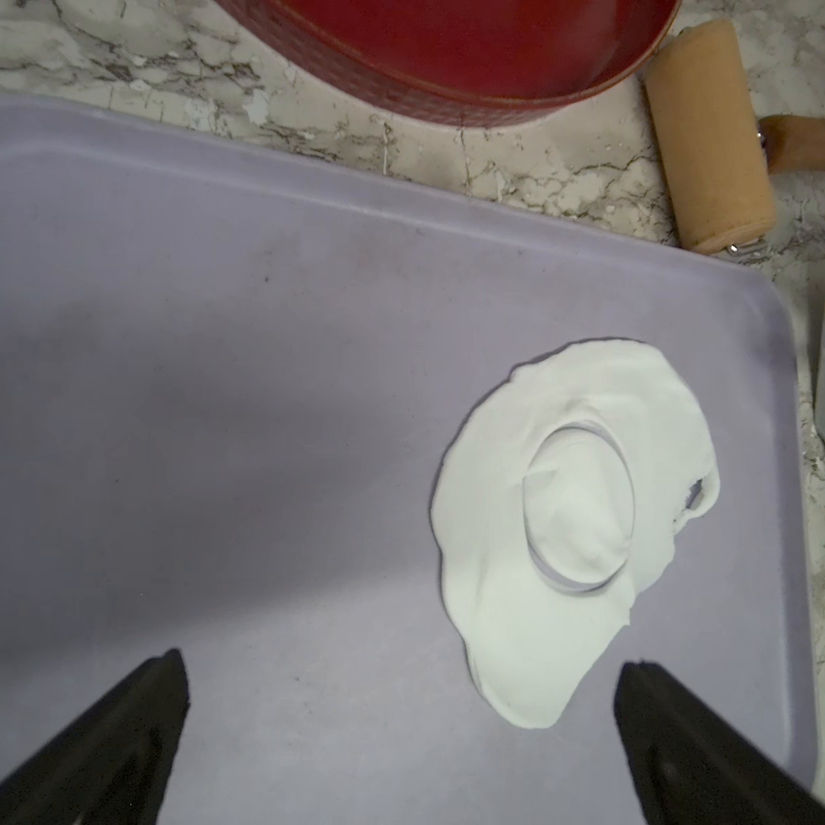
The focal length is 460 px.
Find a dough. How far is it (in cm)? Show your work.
Pixel: (578, 474)
Opposite edges: (463, 638), (664, 357)
Apparent size = √((664 − 463)² + (638 − 357)²) = 345 px
Actual size ≈ 16.2 cm
Distance from the camera = focal length × actual size / apparent size = 460 × 16.2 / 345 = 21.6 cm
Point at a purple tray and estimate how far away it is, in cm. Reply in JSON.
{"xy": [202, 333], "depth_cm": 15.8}
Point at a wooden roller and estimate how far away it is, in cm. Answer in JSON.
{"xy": [720, 164], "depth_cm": 22.3}
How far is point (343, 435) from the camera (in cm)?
17.3
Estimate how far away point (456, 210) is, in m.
0.191
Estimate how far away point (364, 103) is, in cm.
18.9
